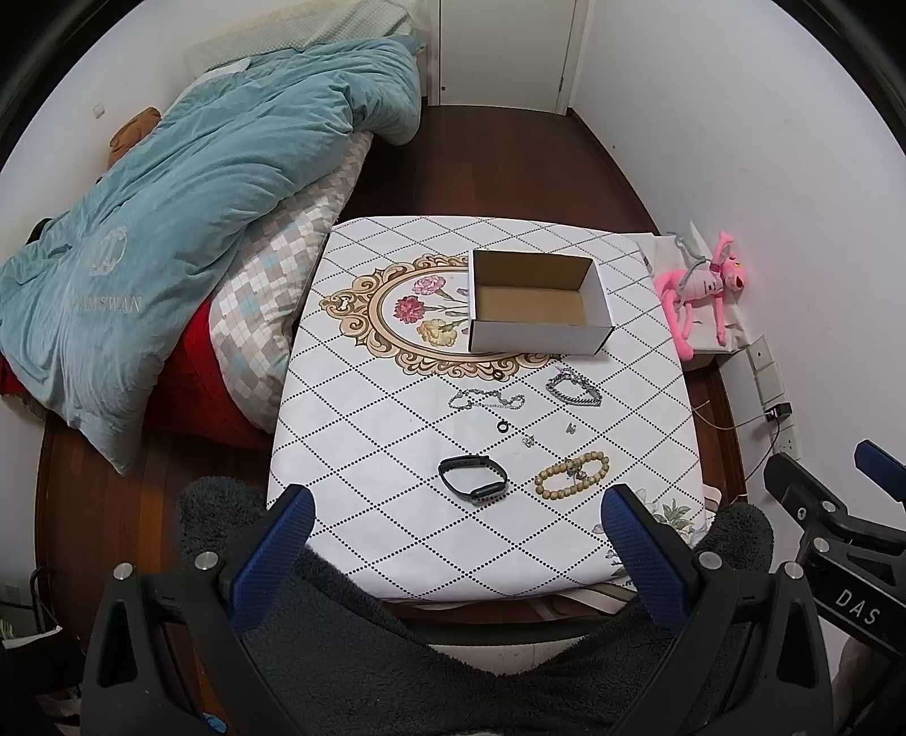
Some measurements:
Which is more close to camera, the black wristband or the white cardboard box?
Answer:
black wristband
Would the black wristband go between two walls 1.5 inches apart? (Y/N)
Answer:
N
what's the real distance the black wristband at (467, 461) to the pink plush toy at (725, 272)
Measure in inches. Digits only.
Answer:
35.3
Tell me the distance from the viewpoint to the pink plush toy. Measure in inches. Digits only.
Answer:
28.0
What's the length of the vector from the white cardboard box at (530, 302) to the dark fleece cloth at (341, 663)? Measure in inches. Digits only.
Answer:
19.6
